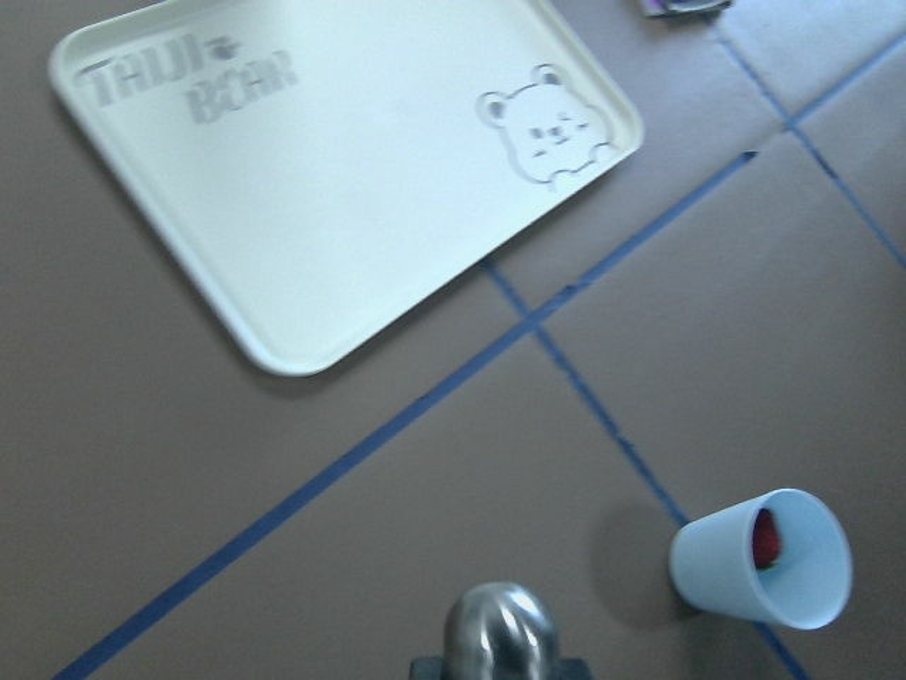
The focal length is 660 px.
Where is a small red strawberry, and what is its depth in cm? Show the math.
Position in the image: (766, 537)
Endpoints: (766, 510), (766, 568)
Span in pixels = 568 - 510 = 58 px
Actual span ~ 3.6 cm
Depth = focal length * actual span / span in pixels = 660 * 3.6 / 58 = 41.0 cm
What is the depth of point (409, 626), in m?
0.357
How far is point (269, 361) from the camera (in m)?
0.372
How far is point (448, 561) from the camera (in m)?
0.374
